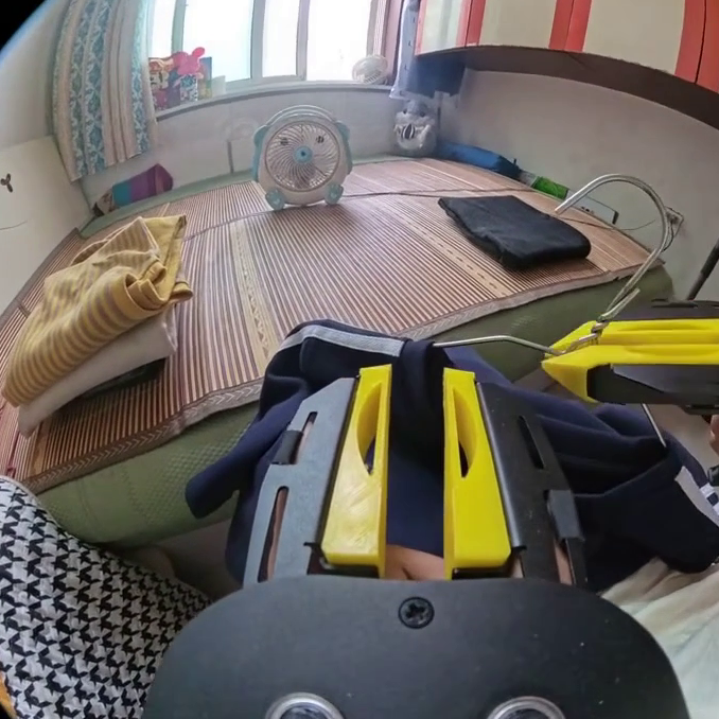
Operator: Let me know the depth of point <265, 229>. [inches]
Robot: Depth: 27.4 in.
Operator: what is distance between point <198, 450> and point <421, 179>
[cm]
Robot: 118.6 cm or so.
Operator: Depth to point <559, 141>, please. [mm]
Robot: About 1002 mm from the camera.
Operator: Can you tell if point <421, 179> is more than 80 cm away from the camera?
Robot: yes
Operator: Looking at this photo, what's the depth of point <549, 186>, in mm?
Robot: The camera is 1147 mm from point <549, 186>.
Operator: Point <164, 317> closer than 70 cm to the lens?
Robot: yes
